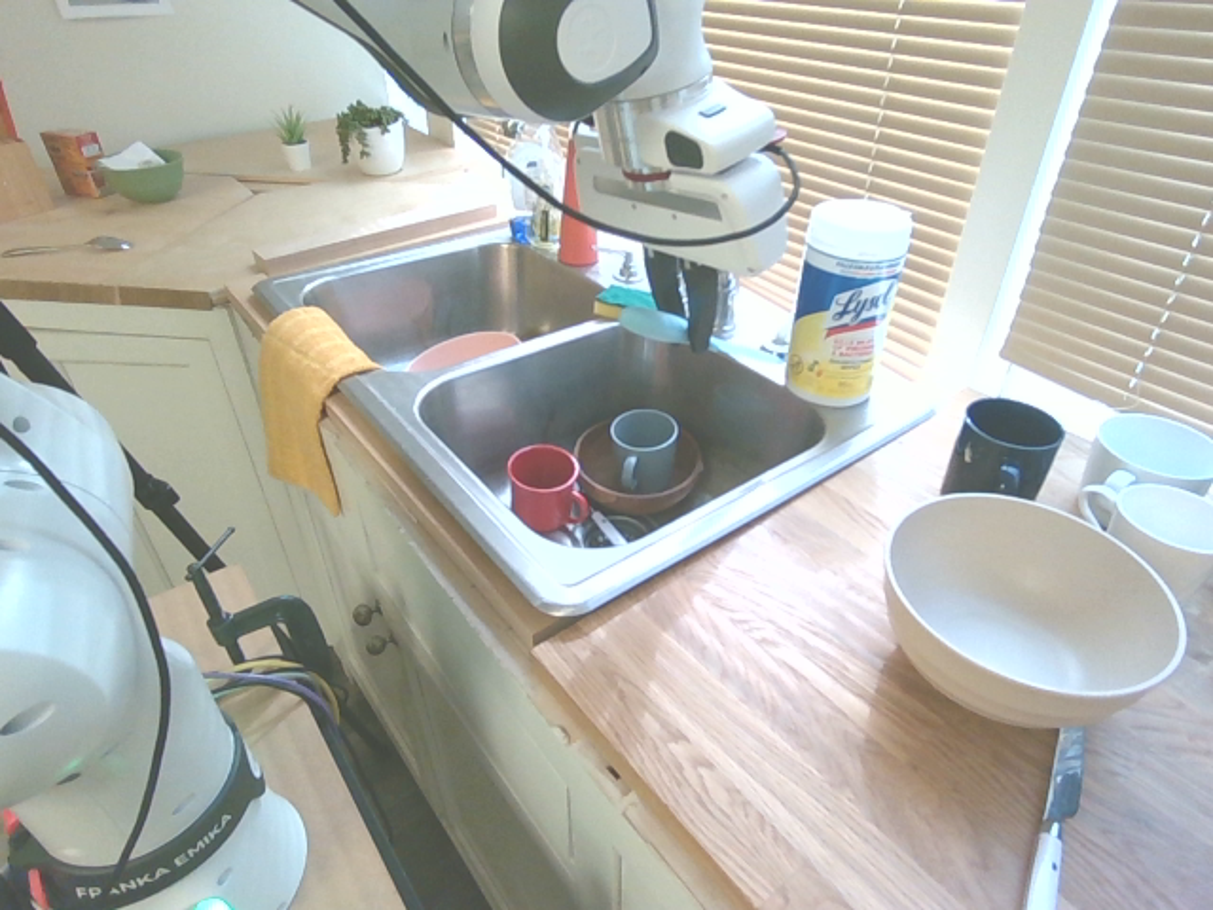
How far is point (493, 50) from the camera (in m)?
0.416
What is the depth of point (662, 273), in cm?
62.1
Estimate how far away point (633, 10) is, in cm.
42.0
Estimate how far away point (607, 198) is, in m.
0.609
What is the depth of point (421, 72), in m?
0.472
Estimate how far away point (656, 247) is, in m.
0.607
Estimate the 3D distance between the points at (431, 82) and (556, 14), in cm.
11.6
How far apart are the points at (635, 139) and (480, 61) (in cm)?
12.3
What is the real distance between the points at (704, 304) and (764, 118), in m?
0.161
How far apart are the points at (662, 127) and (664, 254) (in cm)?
12.8
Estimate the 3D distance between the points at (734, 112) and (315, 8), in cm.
26.2
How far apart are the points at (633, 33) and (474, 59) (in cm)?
9.3
